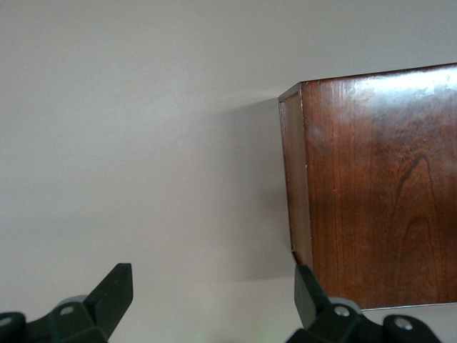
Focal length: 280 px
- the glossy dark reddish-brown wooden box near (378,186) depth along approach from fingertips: 9 in
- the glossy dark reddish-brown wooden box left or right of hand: right
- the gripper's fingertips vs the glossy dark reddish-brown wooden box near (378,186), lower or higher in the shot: lower
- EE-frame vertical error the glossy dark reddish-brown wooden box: up 1 in
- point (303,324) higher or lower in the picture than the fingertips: lower
